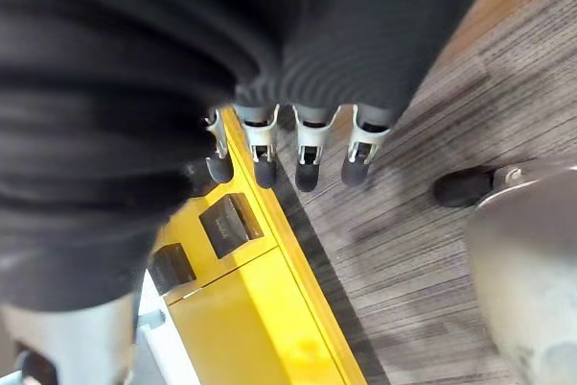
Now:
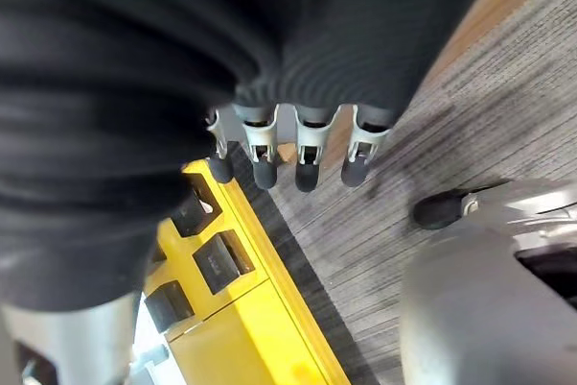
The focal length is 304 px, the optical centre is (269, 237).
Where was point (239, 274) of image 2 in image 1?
[247, 239]
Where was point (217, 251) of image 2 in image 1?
[225, 213]
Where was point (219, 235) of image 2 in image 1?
[229, 197]
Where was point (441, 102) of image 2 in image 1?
[476, 70]
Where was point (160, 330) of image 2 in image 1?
[160, 292]
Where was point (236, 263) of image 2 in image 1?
[244, 227]
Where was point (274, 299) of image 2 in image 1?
[282, 268]
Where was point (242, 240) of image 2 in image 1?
[253, 205]
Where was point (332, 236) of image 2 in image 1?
[343, 209]
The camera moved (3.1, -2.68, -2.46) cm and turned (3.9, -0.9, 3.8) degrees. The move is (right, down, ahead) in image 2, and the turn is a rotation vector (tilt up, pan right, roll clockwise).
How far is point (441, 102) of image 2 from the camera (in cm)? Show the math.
In image 1: (476, 70)
Lens distortion: small
Without the rotation = (476, 70) rotated by (-3.9, 0.9, -3.8) degrees = (465, 81)
Shift in x = 465 - 441 = 24 px
Pixels from centre = 465 - 269 = 196 px
Depth = (focal length * move right - pixels from centre * move ahead) / shift = (304 * 3.1 - 196 * (-2.46)) / 24 = (942.4 - (-482.16)) / 24 = 1424.56 / 24 = 59.4 cm
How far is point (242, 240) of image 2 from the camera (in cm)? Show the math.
In image 1: (253, 205)
Lens distortion: small
Without the rotation = (253, 205) rotated by (-3.9, 0.9, -3.8) degrees = (256, 227)
Shift in x = 256 - 242 = 14 px
Pixels from centre = 256 - 269 = -13 px
Depth = (focal length * move right - pixels from centre * move ahead) / shift = (304 * 3.1 - (-13) * (-2.46)) / 14 = (942.4 - 31.98) / 14 = 910.42 / 14 = 65.0 cm
